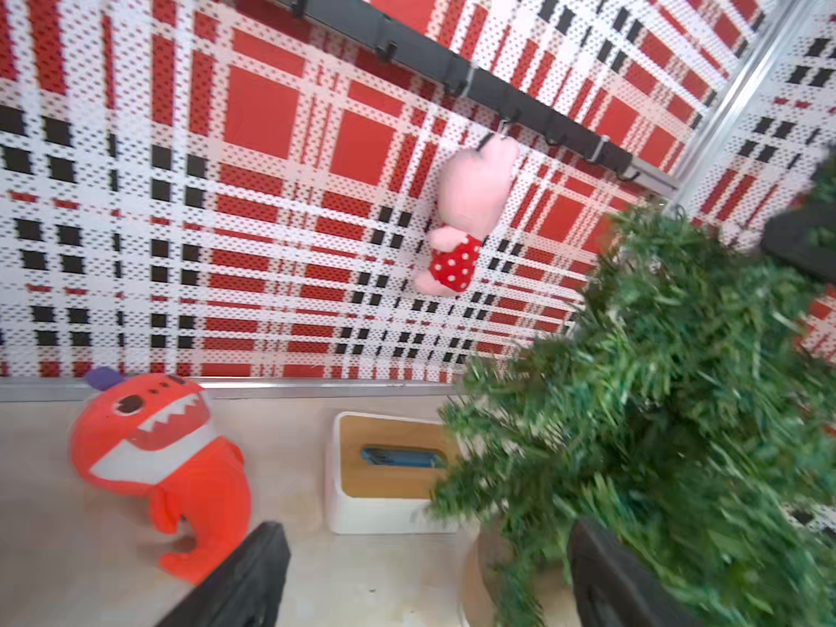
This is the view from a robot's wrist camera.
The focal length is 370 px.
Question: What distance is the orange shark plush from the camera at, in cm? Round it. Digits only.
Answer: 34

Question: Estimate the left/right move needed to align the gripper with the orange shark plush. Give it in cm. Round it.
Answer: left 25

